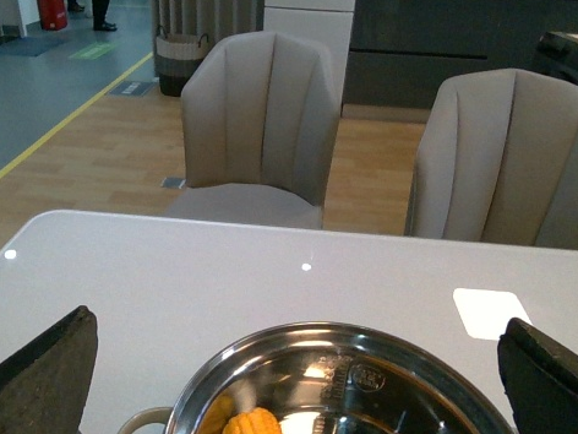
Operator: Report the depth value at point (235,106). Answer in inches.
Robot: Close to 58.7 in.
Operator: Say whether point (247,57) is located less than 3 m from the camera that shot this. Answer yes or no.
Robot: yes
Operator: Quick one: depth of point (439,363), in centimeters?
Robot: It's 39.4 cm away.
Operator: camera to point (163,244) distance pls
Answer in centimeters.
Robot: 75.0 cm or so.
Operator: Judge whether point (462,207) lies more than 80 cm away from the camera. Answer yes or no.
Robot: yes
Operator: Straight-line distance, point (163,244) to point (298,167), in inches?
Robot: About 31.3 in.
